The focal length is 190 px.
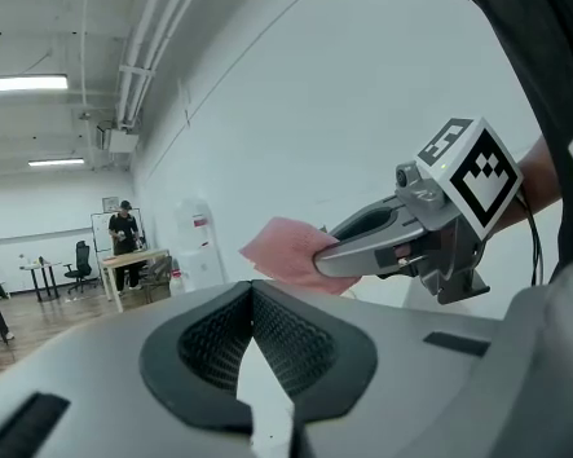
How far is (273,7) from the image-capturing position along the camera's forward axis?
0.752 m

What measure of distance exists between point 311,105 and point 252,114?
44.1 centimetres

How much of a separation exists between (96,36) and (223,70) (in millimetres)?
2044

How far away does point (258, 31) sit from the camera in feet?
2.890

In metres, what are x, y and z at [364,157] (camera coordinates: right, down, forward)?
(0.345, -0.297, 0.804)

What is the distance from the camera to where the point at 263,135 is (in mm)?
1113

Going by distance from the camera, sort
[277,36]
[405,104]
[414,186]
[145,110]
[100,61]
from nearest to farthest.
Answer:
[414,186]
[405,104]
[277,36]
[100,61]
[145,110]

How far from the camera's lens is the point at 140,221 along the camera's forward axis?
13.439 feet

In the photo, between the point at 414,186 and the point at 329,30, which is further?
the point at 329,30

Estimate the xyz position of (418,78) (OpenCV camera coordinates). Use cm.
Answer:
(54.4, -53.9, 56.7)

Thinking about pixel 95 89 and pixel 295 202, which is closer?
pixel 295 202

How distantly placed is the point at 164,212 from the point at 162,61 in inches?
94.01

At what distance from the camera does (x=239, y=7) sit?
87.1cm

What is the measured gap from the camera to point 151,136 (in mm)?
2515

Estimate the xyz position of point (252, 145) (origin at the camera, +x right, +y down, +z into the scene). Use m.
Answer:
(-0.210, -0.544, 1.185)

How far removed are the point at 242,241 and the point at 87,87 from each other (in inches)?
136.00

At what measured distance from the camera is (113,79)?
1692 millimetres

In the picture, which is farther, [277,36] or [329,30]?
[277,36]

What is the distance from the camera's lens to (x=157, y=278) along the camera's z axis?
2381 millimetres

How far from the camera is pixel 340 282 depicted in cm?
18.9

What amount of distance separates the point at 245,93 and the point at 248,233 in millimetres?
1002

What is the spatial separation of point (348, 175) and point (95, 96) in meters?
3.894

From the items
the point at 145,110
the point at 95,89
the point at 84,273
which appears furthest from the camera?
the point at 84,273
